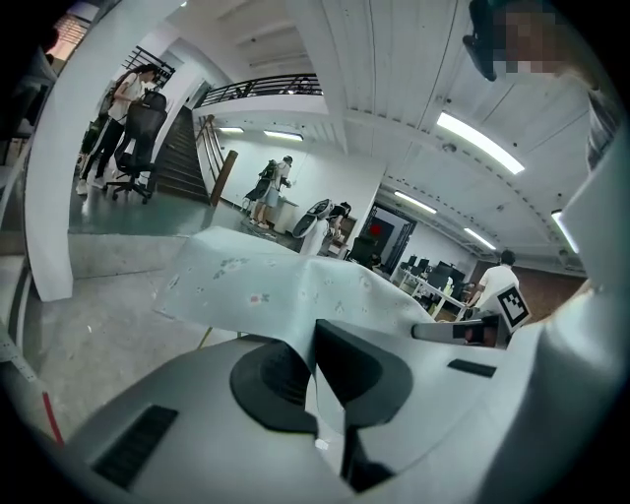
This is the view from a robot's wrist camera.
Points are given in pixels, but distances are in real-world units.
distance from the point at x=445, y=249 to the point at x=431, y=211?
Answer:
Straight line: 2027mm.
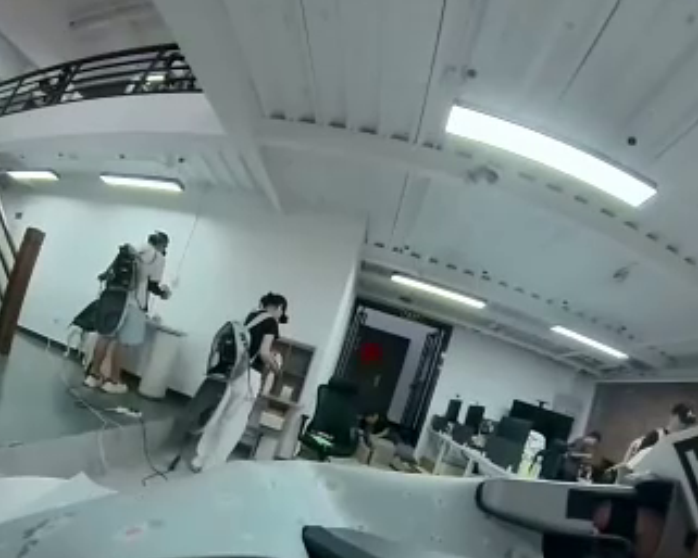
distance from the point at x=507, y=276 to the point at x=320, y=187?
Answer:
Straight line: 2522mm.
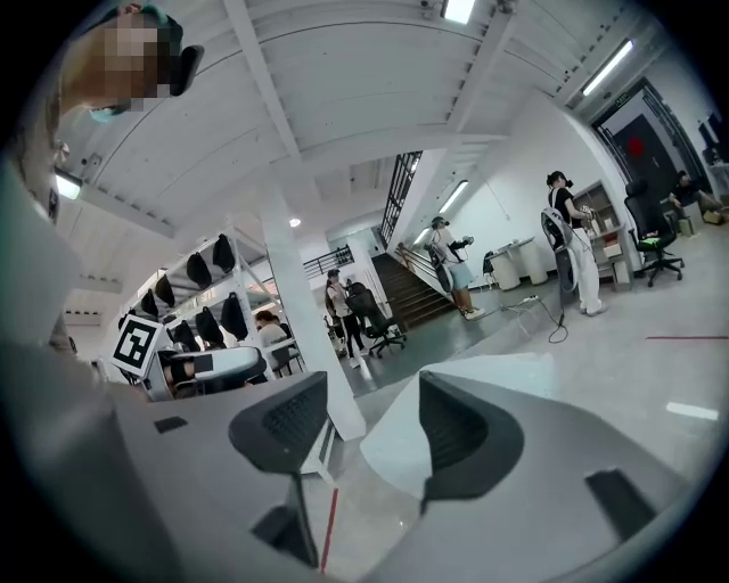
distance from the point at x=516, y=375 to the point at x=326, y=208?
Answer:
Straight line: 8372mm.
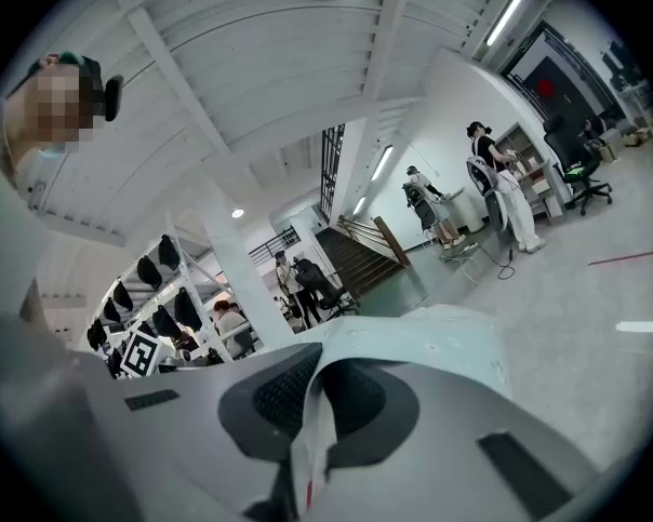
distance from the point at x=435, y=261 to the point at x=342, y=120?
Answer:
Straight line: 2531mm.
